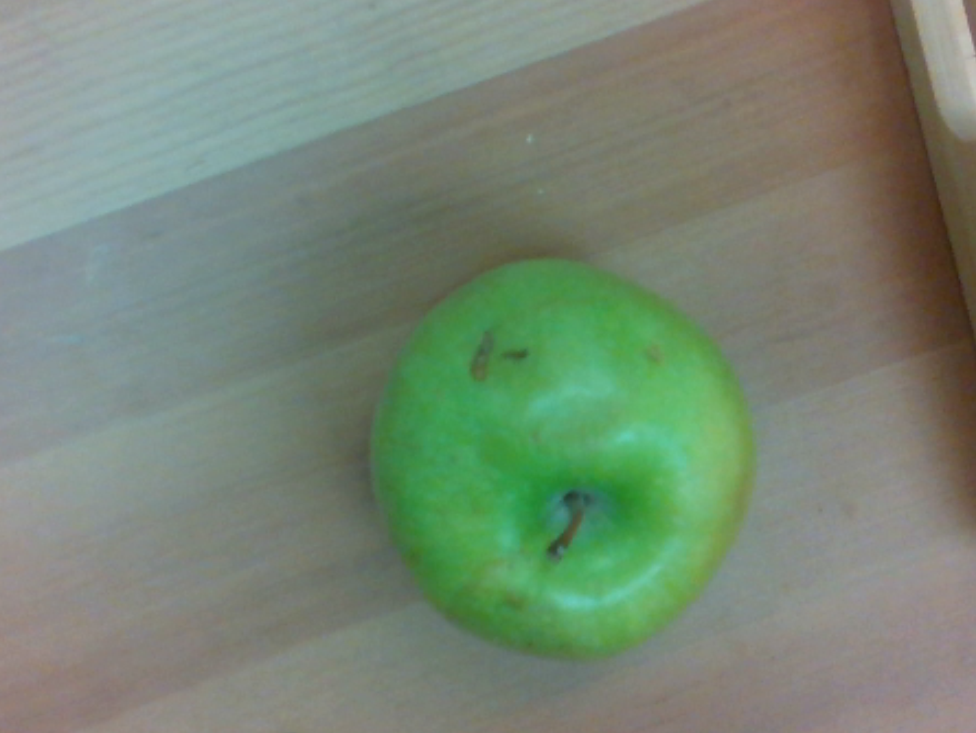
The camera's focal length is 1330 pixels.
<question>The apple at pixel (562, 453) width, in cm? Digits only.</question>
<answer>6.4</answer>
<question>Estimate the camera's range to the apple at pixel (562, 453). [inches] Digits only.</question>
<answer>8.6</answer>
